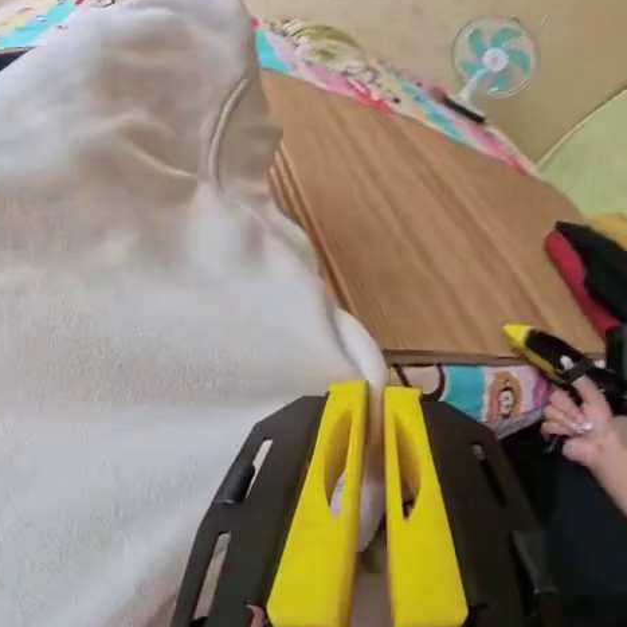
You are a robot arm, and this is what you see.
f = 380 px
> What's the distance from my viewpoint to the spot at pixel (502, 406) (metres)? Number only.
0.508
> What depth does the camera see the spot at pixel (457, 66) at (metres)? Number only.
1.765
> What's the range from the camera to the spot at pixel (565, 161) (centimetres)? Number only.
236.0
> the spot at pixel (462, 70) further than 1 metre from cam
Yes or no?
Yes
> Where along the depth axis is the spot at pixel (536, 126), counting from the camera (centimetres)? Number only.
229.8
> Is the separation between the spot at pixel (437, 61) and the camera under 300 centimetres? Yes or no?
Yes
